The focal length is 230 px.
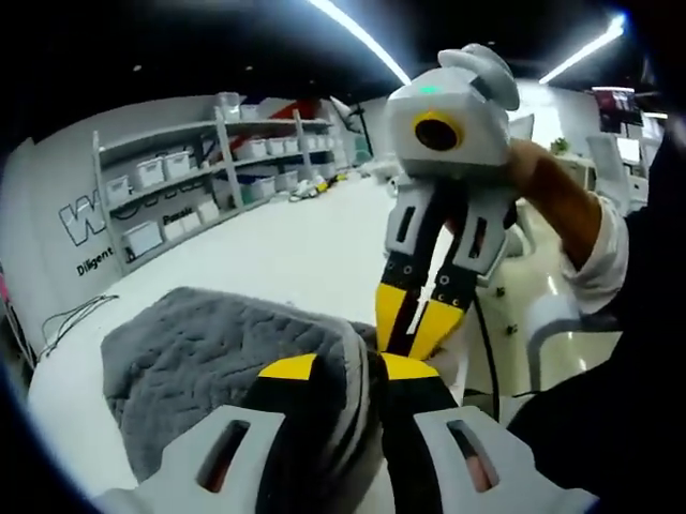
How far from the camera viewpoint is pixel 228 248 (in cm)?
52.3

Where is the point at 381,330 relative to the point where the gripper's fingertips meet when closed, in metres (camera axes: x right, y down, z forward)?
(0.023, -0.006, 0.007)

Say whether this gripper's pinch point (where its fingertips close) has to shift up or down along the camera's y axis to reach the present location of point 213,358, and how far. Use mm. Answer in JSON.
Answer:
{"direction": "down", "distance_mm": 23}

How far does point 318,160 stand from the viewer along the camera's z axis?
13.638ft

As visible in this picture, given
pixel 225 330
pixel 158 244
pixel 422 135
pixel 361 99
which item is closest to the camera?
pixel 422 135

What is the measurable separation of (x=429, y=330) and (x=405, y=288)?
0.095 ft

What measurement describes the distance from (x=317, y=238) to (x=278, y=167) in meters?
3.747

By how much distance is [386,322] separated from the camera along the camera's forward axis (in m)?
0.131

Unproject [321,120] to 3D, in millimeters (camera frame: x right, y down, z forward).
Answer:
(-495, -2599, 3768)

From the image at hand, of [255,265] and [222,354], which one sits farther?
[255,265]

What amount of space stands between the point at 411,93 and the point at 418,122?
0.017 metres

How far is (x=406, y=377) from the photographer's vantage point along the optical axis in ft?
0.275

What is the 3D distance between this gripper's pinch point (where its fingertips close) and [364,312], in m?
0.069

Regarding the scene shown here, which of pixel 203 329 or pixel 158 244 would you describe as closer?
pixel 203 329

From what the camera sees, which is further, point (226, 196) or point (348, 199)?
point (226, 196)

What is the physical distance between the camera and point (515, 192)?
10.8 centimetres

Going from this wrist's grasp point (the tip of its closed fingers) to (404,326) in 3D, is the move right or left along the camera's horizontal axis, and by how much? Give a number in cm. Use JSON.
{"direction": "right", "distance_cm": 3.8}

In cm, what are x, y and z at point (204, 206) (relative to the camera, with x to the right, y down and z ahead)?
(-164.4, -58.4, 220.7)

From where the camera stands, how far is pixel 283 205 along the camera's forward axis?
1.075 metres

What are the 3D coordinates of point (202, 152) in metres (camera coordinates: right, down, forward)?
(-1.923, -1.383, 2.341)

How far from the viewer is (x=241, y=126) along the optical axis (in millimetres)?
2424

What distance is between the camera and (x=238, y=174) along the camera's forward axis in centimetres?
297.2

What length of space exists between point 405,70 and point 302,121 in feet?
8.238

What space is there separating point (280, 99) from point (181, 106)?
2.144 meters

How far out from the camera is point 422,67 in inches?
130.28

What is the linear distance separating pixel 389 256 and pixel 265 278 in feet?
0.709

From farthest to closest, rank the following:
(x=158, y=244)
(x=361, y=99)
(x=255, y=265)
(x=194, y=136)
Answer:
(x=361, y=99) → (x=194, y=136) → (x=158, y=244) → (x=255, y=265)
